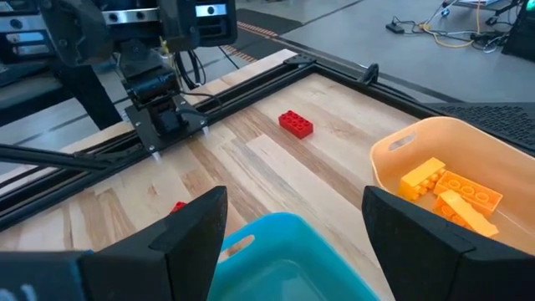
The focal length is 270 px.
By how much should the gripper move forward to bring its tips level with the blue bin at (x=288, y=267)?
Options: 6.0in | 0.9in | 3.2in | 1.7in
6.0in
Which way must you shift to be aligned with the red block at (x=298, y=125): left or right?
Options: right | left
right
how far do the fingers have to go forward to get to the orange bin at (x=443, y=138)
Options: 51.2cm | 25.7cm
25.7cm
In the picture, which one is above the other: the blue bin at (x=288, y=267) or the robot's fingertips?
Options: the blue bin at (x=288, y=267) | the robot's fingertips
the robot's fingertips
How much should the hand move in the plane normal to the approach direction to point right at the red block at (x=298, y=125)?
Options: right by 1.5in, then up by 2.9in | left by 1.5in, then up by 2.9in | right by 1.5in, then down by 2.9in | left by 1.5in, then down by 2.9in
right by 1.5in, then down by 2.9in
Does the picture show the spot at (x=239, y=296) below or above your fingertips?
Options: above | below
below
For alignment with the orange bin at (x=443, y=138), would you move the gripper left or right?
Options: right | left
right
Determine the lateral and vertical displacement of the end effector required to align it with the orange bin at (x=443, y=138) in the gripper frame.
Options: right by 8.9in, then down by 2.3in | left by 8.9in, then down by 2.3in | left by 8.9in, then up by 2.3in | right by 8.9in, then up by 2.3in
right by 8.9in, then down by 2.3in
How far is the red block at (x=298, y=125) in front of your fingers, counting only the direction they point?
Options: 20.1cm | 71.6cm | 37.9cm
37.9cm
